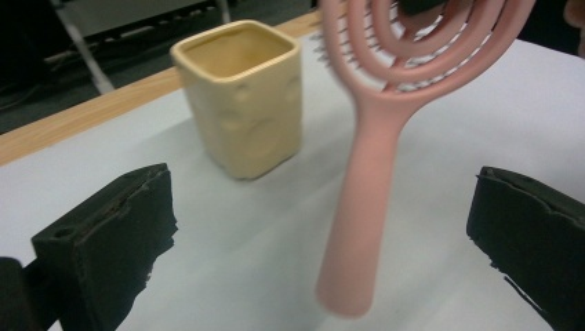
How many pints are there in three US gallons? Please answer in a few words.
Twenty-four US pints.
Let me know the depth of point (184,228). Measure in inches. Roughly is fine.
10
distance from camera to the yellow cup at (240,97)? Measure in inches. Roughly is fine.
8
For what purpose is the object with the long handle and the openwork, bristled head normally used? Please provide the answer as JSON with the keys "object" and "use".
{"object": "hairbrush", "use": "brushing and detangling hair"}
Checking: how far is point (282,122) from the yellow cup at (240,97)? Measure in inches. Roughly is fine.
2
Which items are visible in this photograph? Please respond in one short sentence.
The photograph shows a pink hairbrush, a yellow cup, a white tabletop and dark gripper fingers.
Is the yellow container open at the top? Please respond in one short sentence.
Yes, the yellow container is open at the top.
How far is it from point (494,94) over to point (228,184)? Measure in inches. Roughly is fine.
13
